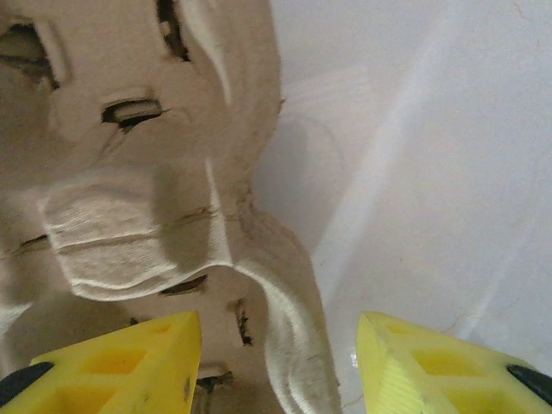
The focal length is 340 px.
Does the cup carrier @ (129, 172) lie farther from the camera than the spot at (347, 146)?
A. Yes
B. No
B. No
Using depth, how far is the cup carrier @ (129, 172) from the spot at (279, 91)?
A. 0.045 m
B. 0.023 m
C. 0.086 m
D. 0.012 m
A. 0.045 m
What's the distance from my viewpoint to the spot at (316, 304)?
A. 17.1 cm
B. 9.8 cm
B. 9.8 cm
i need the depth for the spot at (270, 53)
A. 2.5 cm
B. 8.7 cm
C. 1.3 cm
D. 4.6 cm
B. 8.7 cm
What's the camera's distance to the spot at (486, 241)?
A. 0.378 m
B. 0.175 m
B. 0.175 m
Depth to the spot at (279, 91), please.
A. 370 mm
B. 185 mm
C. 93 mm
C. 93 mm
